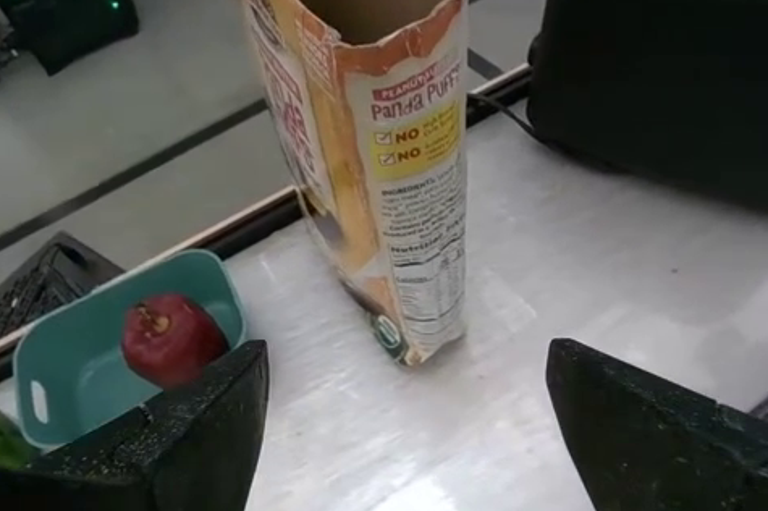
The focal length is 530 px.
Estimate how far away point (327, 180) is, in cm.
26.2
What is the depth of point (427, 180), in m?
0.215
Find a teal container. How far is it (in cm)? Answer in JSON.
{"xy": [78, 387], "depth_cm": 39.7}
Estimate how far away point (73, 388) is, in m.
0.394
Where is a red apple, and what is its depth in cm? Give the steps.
Pixel: (172, 342)
Edge pixels: (134, 369), (202, 309)
Apparent size = √((202 − 134)² + (369 − 309)²) = 91 px
Physical size ≈ 5.5 cm
Distance = focal length × physical size ÷ apparent size = 530 × 5.5 ÷ 91 = 32.0 cm
